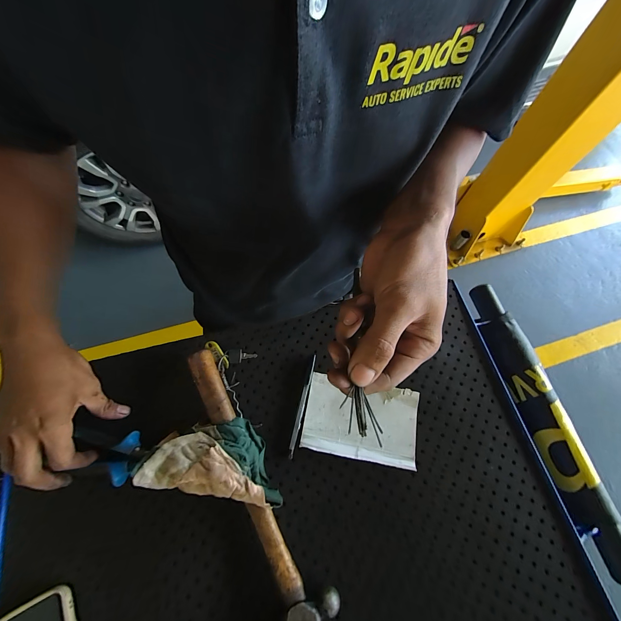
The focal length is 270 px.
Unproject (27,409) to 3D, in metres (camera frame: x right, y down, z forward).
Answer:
(-0.297, 0.104, 0.282)

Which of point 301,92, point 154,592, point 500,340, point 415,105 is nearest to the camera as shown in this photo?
point 301,92

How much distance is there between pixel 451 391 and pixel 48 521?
1.774 ft

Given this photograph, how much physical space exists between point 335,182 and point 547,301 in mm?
1891

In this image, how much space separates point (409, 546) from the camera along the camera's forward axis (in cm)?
31.5

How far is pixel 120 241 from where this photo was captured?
1.45 meters

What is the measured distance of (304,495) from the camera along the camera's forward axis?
340mm

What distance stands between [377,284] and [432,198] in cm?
9.8

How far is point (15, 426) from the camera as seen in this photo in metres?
0.28

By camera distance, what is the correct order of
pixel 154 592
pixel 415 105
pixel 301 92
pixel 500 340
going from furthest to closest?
1. pixel 500 340
2. pixel 154 592
3. pixel 415 105
4. pixel 301 92

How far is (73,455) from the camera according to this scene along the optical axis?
0.31 metres

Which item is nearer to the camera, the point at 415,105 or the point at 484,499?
the point at 415,105

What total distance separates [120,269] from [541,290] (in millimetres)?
2387

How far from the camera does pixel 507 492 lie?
336 mm

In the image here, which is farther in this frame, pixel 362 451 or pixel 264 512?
pixel 362 451

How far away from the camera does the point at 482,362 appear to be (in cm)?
39.9

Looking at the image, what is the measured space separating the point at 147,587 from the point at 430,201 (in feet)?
1.64

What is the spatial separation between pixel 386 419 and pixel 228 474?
210 mm

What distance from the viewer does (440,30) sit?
0.537 feet

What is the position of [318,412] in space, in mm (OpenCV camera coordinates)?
(11, 142, 373)

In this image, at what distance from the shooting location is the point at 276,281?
1.032ft

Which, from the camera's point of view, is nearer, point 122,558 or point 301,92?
point 301,92

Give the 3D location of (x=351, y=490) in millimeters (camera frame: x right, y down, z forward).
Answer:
(52, 229, 341)
